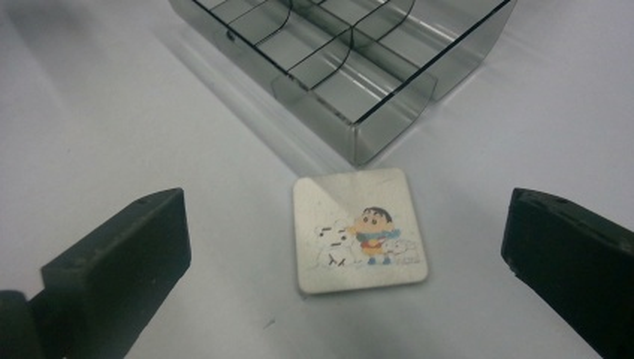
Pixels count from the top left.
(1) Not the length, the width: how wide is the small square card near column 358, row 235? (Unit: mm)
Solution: 57
